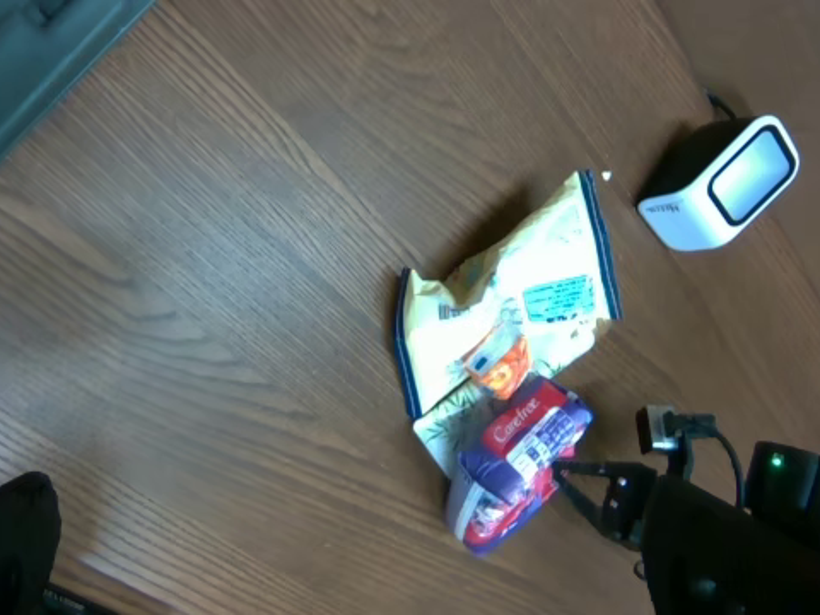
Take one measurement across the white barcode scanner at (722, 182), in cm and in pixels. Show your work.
Physical size ≈ 10.5 cm
Edge pixels: (684, 140), (754, 217)
Size in pixels = √((754 − 684)² + (217 − 140)²) = 104 px
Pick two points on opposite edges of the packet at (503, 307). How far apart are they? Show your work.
Physical size ≈ 21.0 cm
Edge pixels: (400, 367), (609, 248)
Size in pixels = √((609 − 400)² + (367 − 248)²) = 241 px
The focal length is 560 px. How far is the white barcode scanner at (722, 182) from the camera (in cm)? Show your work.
Depth = focal length × physical size ÷ size in pixels = 560 × 10.5 ÷ 104 = 56.5 cm
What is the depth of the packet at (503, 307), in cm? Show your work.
Depth = focal length × physical size ÷ size in pixels = 560 × 21.0 ÷ 241 = 48.8 cm
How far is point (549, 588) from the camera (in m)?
0.600
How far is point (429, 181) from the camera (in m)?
0.477
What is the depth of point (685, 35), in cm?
57.8
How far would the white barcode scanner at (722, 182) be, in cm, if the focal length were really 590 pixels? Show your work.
Depth = focal length × physical size ÷ size in pixels = 590 × 10.5 ÷ 104 = 59.6 cm
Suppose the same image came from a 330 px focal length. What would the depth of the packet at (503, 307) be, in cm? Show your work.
Depth = focal length × physical size ÷ size in pixels = 330 × 21.0 ÷ 241 = 28.8 cm
